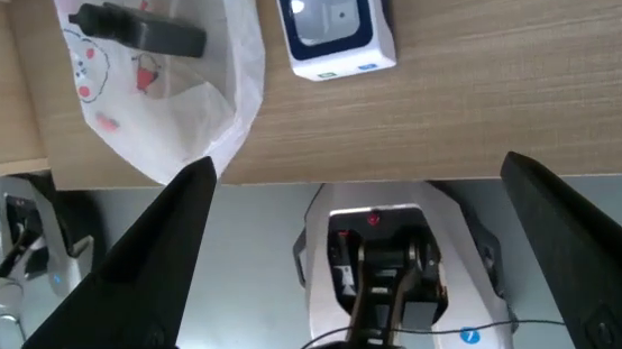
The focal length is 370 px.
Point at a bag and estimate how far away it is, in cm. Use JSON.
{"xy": [170, 107], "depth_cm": 50.5}
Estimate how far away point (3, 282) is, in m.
1.50
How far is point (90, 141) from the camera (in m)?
0.61
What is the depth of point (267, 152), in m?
0.46
